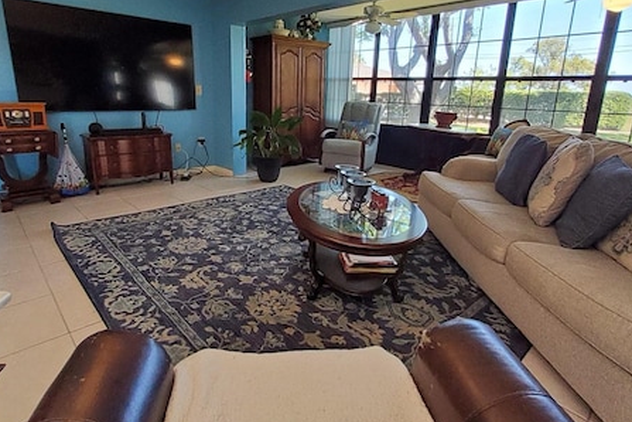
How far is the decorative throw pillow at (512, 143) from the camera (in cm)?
276.1
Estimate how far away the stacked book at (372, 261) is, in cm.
191.8
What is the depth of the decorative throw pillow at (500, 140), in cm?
337.4
